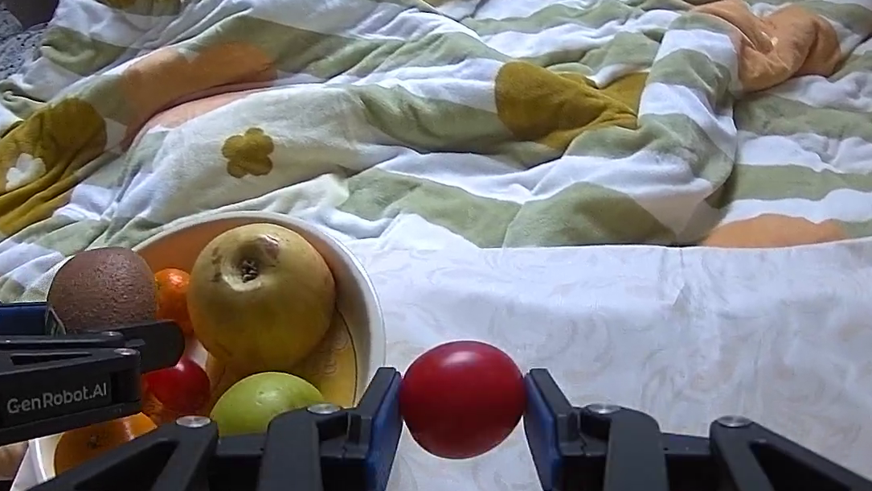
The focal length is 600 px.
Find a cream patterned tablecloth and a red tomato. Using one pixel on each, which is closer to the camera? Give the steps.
Cream patterned tablecloth: at (733, 325), depth ≈ 27.0 cm
Red tomato: at (463, 398), depth ≈ 13.0 cm
Comparison: 13.0 < 27.0
Answer: red tomato
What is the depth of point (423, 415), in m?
0.131
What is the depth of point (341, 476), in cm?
9.5
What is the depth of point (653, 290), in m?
0.295
